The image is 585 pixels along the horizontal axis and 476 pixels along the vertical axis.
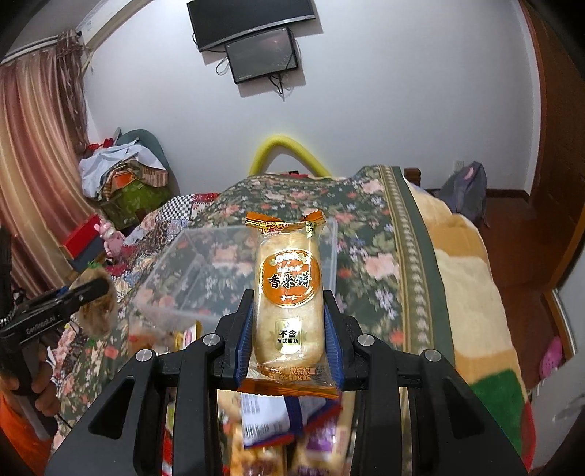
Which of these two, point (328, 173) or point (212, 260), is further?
point (328, 173)

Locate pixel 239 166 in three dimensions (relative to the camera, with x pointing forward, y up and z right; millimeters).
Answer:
(1511, 537, -327)

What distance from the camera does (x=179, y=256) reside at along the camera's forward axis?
0.339 meters

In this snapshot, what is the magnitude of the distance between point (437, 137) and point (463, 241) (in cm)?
127.8

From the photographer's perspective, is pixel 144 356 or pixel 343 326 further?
pixel 343 326

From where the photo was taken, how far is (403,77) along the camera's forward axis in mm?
934

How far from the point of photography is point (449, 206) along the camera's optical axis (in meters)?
1.077

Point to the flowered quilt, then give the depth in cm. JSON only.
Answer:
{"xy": [365, 227], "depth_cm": 39.4}

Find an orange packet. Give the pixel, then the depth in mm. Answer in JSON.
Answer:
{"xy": [289, 293], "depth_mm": 100}

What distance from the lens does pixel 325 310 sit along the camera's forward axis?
9.7cm

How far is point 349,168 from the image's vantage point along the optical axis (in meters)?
1.401

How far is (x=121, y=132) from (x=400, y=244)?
215.4 centimetres

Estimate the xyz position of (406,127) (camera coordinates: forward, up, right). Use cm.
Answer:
(113.8, 72.2, 75.3)

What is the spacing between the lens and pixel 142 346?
0.238 m

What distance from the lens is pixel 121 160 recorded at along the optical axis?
1.205m

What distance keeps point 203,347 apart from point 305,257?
0.064 metres

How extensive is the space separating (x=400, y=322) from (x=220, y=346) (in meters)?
0.229

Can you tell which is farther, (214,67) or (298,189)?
(214,67)

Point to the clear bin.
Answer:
(204, 263)

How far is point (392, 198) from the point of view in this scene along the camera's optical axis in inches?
17.71
